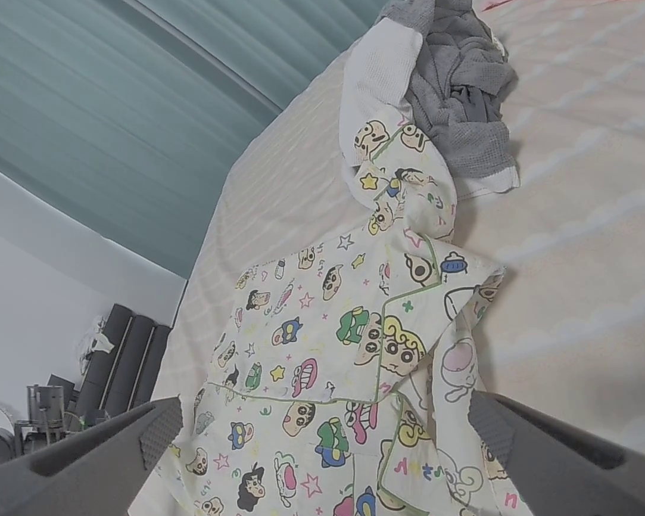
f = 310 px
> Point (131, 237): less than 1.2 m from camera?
Nope
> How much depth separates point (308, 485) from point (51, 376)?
Approx. 1.19 m
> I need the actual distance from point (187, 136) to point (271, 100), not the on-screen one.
Approx. 0.53 m
